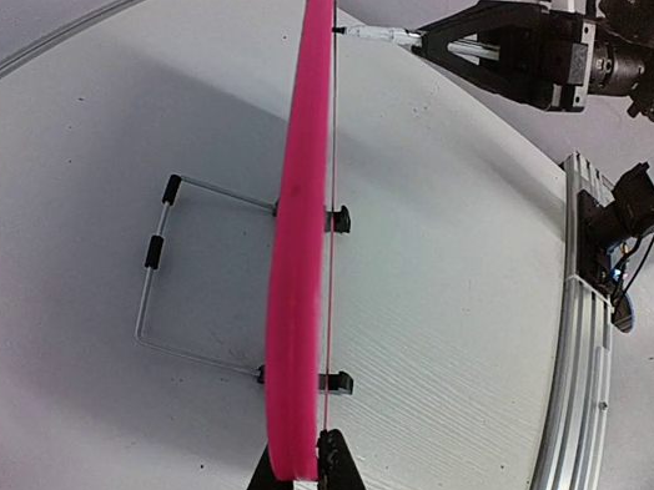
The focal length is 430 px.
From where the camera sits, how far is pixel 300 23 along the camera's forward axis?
0.591m

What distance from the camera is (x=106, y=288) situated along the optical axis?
30.1 cm

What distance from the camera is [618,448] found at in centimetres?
40.9

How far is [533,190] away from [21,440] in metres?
0.691

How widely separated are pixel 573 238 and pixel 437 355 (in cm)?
33.9

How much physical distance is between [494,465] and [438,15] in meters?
0.663

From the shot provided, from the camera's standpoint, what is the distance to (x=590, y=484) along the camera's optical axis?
36.6 cm

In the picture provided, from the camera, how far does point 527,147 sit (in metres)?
0.668

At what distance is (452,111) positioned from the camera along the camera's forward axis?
62.0 cm

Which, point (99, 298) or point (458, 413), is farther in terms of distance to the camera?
point (458, 413)

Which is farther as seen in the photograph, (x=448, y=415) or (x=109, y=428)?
(x=448, y=415)

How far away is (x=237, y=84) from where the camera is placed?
1.540 feet

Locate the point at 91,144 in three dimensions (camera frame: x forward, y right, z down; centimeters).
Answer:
(35.6, -22.5, -9.6)

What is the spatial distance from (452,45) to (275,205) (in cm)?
22.8

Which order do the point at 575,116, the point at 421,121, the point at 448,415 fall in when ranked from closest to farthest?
the point at 448,415, the point at 421,121, the point at 575,116

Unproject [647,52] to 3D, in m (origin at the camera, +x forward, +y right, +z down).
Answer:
(0.235, 0.244, -0.141)

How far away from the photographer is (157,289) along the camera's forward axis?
12.53 inches
